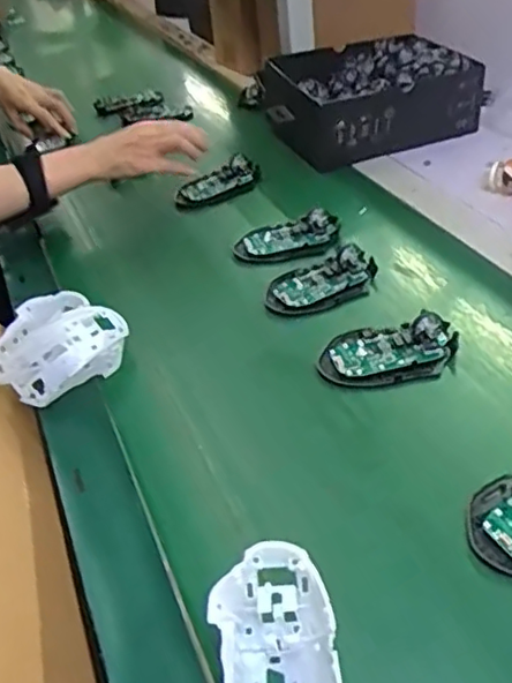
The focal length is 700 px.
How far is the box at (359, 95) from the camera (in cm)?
97.6
